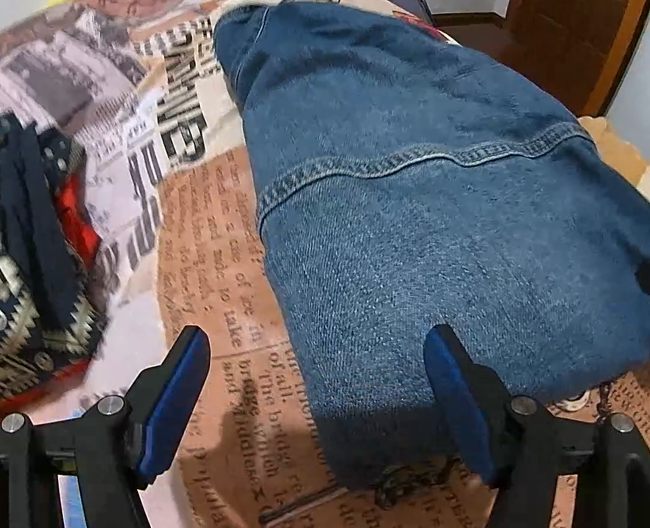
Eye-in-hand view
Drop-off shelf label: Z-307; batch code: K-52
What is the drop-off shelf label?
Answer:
Z-307
distance camera the newspaper-print bedspread near (221, 235)
Answer in centimetres.
Answer:
21.7 centimetres.
What's the camera depth reading for the spot at (215, 509)? Answer in centimetres.
Answer:
12.8 centimetres.
Could you work out the distance between the blue denim garment near (413, 187) and the newspaper-print bedspread near (221, 235)? Answer in centimetres.
Answer:
11.9 centimetres.
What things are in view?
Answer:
A blue denim item, a dark patterned cloth with red parts, a newspaper-print cover, a brown wooden door or panel, and two black and blue gripper fingers.
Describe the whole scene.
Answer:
A blue denim item with a stitched seam lies on a cover printed like newspaper pages. A dark patterned cloth with red parts is on the left, and black gripper fingers with blue pads reach in from the bottom. A brown wooden door or panel shows at the top right.
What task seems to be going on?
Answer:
Folding or handling clothes
Under 30 centimetres from the camera, the blue denim garment near (413, 187)? (Y/N)
Answer:
Y.
